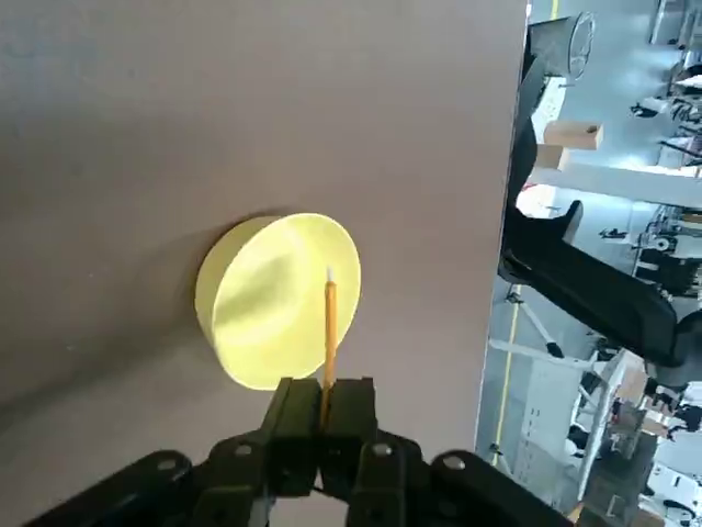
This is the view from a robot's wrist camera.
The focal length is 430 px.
depth at the surface at (21, 138) - 19 centimetres
the surface at (47, 143) camera distance - 19 centimetres
depth diff the surface at (324, 154) - the surface at (272, 110) - 4 centimetres
